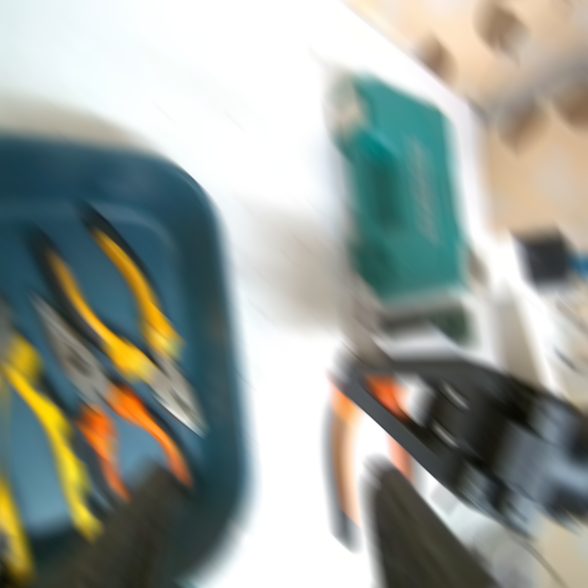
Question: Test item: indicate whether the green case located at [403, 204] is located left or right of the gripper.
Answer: Right.

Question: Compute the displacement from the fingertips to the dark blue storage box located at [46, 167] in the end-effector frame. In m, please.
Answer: Left: 0.130 metres; up: 0.062 metres; forward: 0.139 metres.

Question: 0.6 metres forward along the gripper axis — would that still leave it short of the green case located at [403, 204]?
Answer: No.

